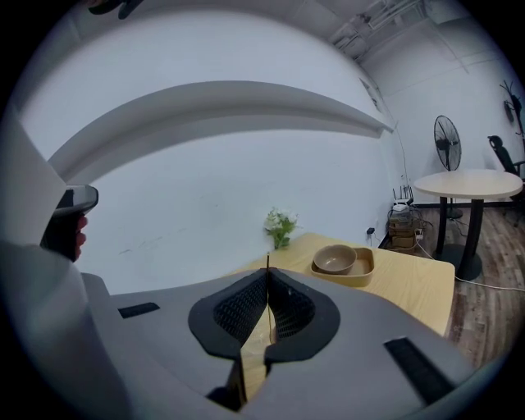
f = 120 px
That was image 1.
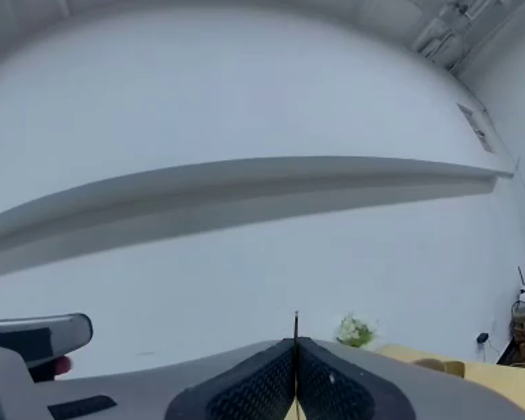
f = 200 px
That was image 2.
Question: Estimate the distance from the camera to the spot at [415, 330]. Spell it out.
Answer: Six hundred twenty millimetres

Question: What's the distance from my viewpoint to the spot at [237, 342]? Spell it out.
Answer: Five hundred thirty-nine millimetres

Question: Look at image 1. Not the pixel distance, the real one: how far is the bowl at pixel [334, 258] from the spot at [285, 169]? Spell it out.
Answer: Four hundred forty-two millimetres

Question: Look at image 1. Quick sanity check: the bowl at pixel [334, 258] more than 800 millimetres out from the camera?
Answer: No

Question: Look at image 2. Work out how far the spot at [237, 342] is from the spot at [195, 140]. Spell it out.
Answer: Six hundred four millimetres

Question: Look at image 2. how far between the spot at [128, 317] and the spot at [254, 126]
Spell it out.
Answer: Seven hundred six millimetres

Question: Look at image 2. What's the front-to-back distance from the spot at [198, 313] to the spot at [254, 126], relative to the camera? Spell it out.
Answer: Ninety-six millimetres

